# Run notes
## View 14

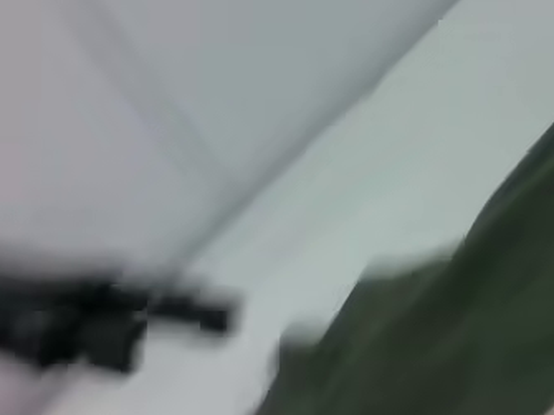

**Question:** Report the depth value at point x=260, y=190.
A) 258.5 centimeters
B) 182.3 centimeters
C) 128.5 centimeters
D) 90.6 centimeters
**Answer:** D

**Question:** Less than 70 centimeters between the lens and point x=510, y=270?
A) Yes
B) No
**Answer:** A

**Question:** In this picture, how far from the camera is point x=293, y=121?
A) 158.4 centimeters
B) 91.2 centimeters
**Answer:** B

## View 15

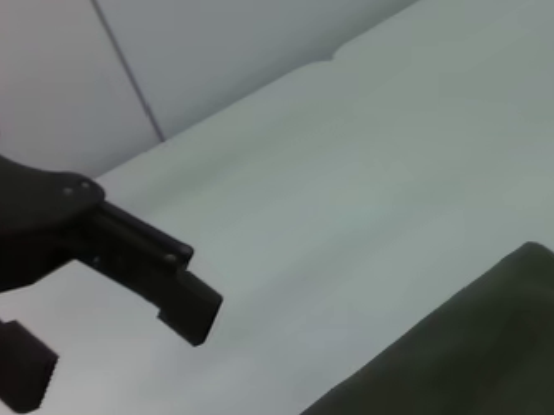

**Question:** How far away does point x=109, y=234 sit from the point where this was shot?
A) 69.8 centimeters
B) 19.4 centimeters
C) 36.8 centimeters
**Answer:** C

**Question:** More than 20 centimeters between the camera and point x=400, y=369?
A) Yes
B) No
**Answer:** A

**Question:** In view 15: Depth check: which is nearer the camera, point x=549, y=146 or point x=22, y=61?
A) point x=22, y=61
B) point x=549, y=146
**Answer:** B

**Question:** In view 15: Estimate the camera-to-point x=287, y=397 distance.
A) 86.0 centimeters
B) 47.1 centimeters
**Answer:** B

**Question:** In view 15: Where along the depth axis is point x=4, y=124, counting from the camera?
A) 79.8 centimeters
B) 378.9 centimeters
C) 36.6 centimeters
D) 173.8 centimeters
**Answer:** A

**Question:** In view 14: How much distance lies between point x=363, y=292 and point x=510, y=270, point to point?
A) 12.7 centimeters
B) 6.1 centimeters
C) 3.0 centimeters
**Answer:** A

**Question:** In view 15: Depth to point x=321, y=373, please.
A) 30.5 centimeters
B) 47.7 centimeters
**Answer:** B

